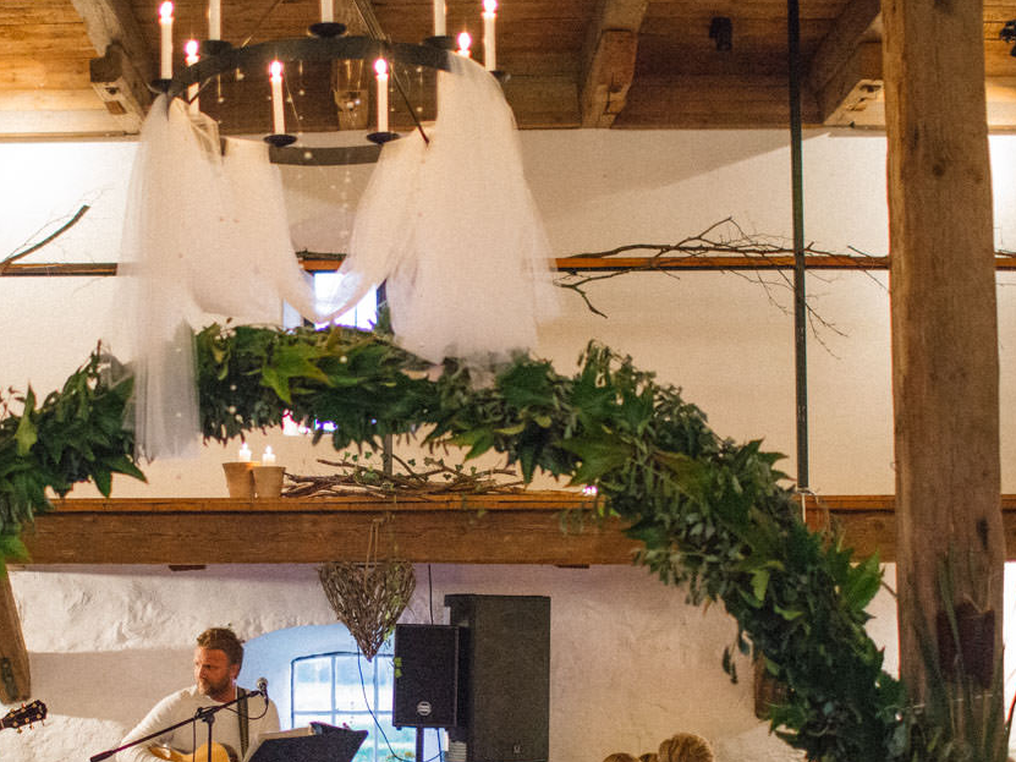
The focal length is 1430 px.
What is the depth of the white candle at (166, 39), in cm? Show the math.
Edge pixels: (165, 0), (166, 80)
Physical size ~ 15.9 cm
Size in the image = sqrt((166 - 165)**2 + (80 - 0)**2) = 80 px
Distance from the camera = focal length * physical size / size in the image = 1430 * 15.9 / 80 = 284.2 cm
